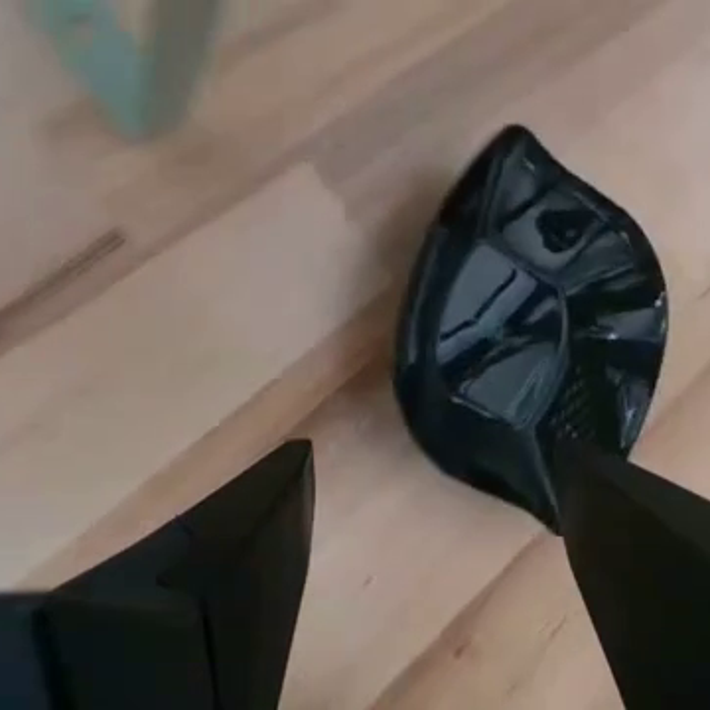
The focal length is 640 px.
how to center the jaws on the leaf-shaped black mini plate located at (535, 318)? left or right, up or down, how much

Go 1.2 inches right and 0.3 inches up.

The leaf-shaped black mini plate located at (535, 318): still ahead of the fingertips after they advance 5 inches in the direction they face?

No.

